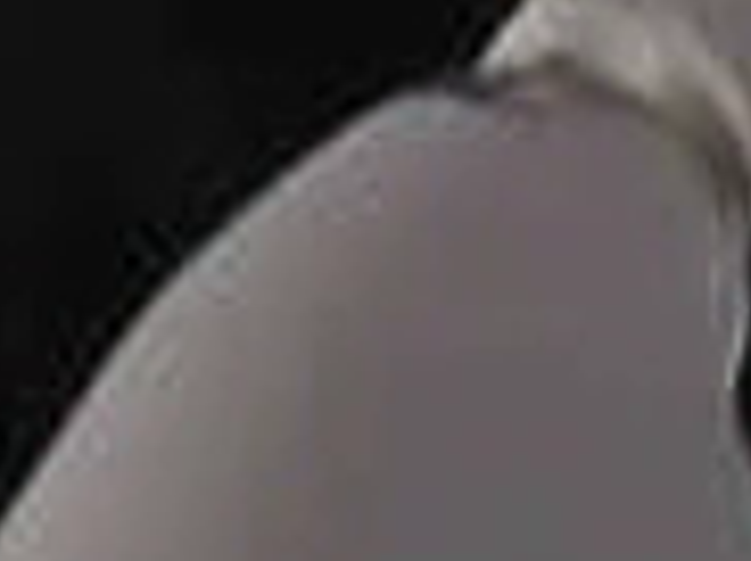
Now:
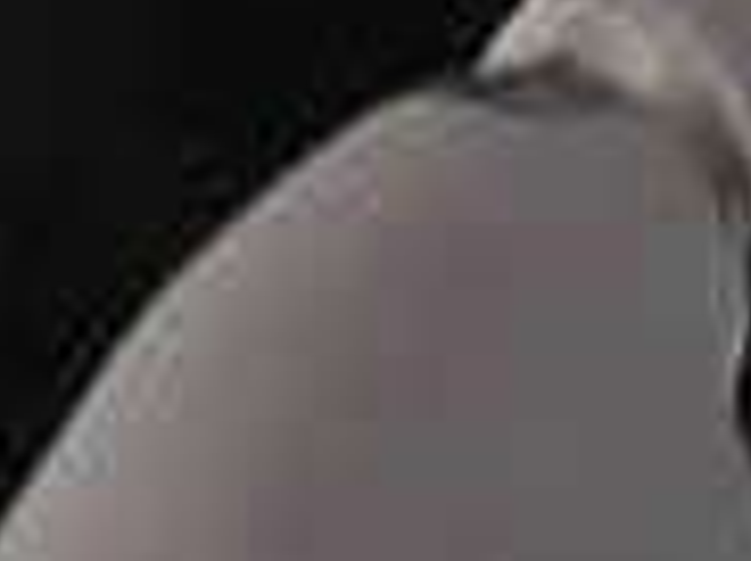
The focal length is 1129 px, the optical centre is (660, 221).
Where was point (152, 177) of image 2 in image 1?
[163, 91]
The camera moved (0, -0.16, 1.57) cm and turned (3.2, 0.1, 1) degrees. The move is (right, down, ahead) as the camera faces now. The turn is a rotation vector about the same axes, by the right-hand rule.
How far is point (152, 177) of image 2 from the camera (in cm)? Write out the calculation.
In image 1: (163, 91)
Lens distortion: too large to triangulate
Depth by eye ≈ 75.4 cm
